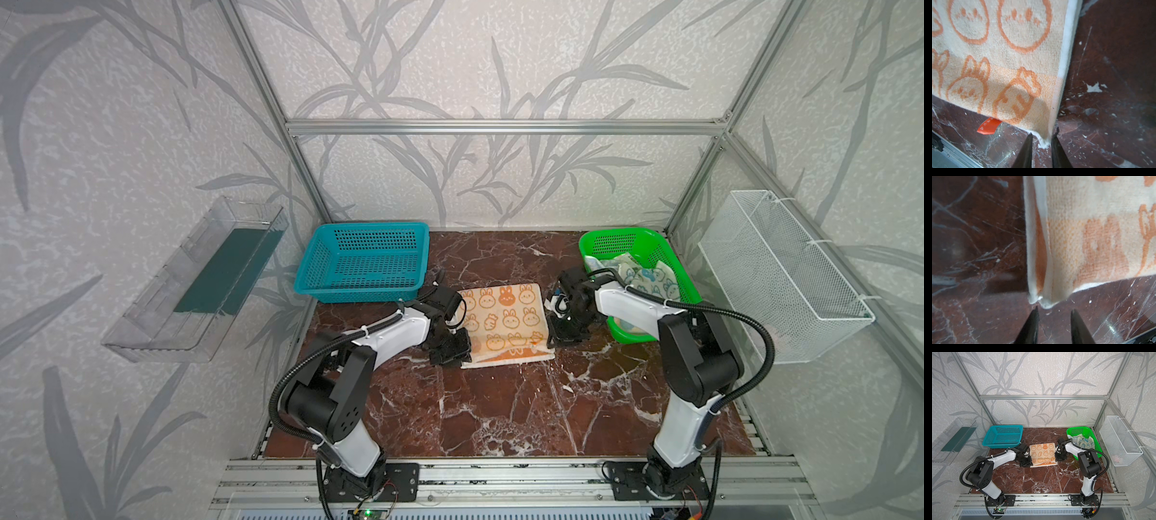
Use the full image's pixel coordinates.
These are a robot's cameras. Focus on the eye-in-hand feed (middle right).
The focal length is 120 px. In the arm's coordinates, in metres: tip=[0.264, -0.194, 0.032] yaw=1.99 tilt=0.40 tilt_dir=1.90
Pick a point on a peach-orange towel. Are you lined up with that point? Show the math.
Peach-orange towel: at (1098, 222)
Going straight down, the gripper lands at: (1042, 291)
Offset right in the picture ≈ 0.034 m
Offset up in the picture ≈ 0.065 m
Picture right, in the arm's axes = (cos(yaw), sin(yaw)) = (cos(1.99), sin(1.99)) = (-0.407, 0.913)
Picture up, in the arm's axes = (-sin(yaw), cos(yaw)) = (-0.913, -0.407)
Move = offset right * picture right + offset up * picture up = 0.034 * (-0.407, 0.913) + 0.065 * (-0.913, -0.407) = (-0.073, 0.005) m
New position = tip + move = (0.264, -0.194) + (-0.073, 0.005) = (0.191, -0.189) m
Length of the move = sqrt((-0.073)^2 + 0.005^2) = 0.073 m
Lined up (within 0.02 m)? 0.073 >= 0.02, so no
